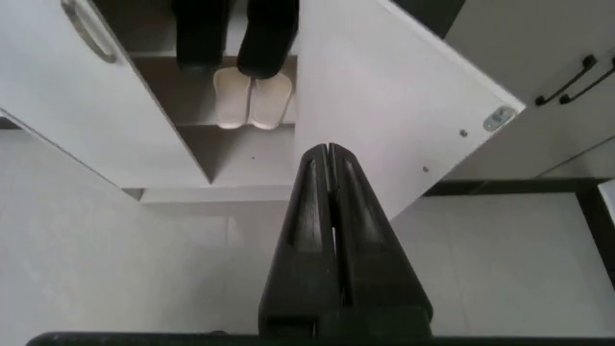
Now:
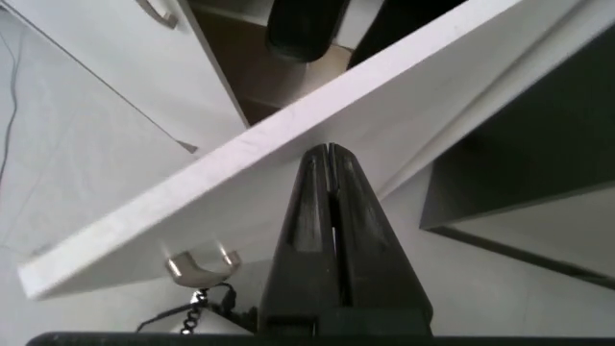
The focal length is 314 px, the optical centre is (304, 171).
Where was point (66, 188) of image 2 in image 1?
[16, 272]
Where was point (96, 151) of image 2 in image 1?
[41, 227]
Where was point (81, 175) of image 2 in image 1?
[30, 254]
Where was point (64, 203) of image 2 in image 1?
[16, 286]
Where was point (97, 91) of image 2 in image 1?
[30, 174]
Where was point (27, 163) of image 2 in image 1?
out of view
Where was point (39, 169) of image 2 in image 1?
out of view
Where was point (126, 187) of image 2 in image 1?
[81, 250]
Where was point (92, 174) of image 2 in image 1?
[42, 249]
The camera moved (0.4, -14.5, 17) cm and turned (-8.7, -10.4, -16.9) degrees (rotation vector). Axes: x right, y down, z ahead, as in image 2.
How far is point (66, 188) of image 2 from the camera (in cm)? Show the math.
Same point in image 1: (16, 272)
Lens distortion: small
With the camera's turn undone = (16, 272) rotated by (8.7, 10.4, 16.9) degrees = (102, 146)
Parallax in y = 146 - 188 = -42 px
Pixels from centre = 146 - 171 = -25 px
Depth = (focal length * move down - pixels from centre * move ahead) / parallax = (314 * (-14.5) - (-25) * 17) / (-42) = (-4553 - (-425)) / (-42) = -4128 / (-42) = 98.3 cm
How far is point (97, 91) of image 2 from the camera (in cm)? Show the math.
Same point in image 1: (30, 174)
Lens distortion: small
With the camera's turn undone = (30, 174) rotated by (8.7, 10.4, 16.9) degrees = (127, 65)
Parallax in x = 127 - 97 = 30 px
Pixels from centre = 127 - 304 = -177 px
Depth = (focal length * move right - pixels from centre * move ahead) / parallax = (314 * 0.4 - (-177) * 17) / 30 = (125.6 - (-3009)) / 30 = 3134.6 / 30 = 104.5 cm
